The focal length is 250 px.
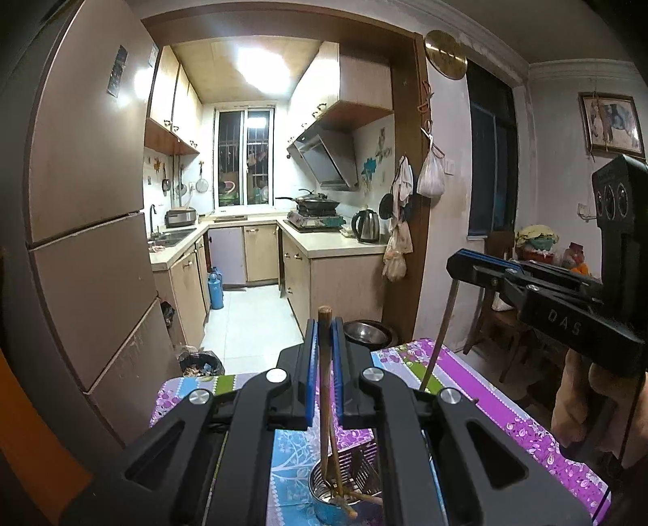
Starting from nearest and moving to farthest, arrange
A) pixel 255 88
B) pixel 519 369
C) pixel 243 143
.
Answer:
1. pixel 519 369
2. pixel 255 88
3. pixel 243 143

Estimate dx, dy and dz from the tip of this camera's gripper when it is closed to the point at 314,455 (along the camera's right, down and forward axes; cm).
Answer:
(-1.7, 28.9, 20.9)

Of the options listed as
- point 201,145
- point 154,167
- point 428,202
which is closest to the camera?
point 428,202

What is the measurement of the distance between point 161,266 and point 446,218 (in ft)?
5.27

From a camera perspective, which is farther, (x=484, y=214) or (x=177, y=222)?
(x=177, y=222)

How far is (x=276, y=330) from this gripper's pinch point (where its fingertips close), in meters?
1.98

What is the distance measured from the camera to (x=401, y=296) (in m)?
1.48

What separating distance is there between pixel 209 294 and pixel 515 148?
316.7 centimetres

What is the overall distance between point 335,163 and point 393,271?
3.328 ft

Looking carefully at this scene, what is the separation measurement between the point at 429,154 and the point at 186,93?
213.9 centimetres

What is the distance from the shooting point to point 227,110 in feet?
8.40

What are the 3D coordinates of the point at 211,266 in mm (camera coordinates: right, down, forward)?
(-1274, -9, 2608)

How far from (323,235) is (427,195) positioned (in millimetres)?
860

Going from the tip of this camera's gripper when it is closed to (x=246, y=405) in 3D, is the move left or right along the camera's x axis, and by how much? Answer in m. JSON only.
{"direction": "left", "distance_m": 0.021}

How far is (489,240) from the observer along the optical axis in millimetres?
1431

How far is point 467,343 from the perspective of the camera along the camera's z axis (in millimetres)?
1668

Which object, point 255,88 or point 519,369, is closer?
point 519,369

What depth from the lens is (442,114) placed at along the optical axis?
3.500 ft

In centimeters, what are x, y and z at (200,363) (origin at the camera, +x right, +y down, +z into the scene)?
(-70.4, 54.5, 121.5)

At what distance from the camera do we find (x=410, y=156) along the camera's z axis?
1213 mm

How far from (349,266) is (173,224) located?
2.08 meters

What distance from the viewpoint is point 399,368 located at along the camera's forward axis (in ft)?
1.85

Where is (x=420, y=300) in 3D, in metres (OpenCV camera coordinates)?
(0.561, 0.189, 1.372)

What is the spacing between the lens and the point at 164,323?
864 mm

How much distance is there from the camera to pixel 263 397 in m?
0.06

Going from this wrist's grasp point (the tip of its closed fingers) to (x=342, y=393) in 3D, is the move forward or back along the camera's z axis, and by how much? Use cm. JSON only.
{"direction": "back", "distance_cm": 5.8}

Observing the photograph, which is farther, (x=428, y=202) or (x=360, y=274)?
(x=360, y=274)
